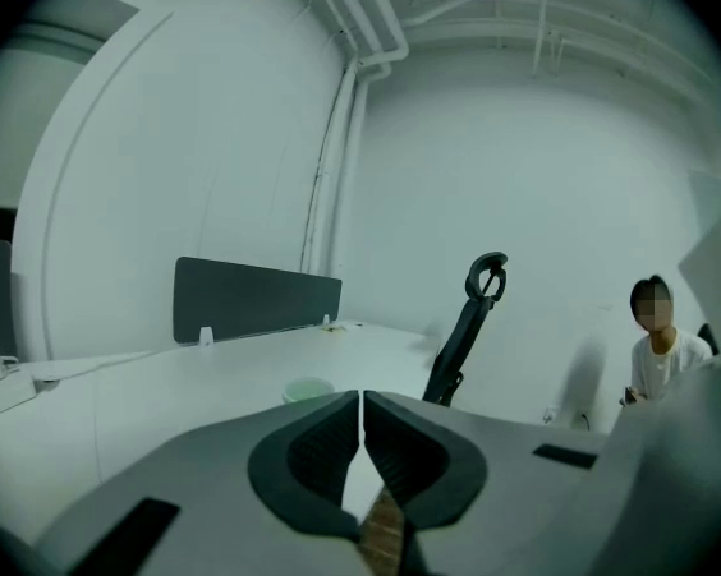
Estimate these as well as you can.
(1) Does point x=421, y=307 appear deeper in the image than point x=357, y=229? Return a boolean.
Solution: False
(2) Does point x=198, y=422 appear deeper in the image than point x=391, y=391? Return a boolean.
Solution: False
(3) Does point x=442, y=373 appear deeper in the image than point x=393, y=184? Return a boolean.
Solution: False
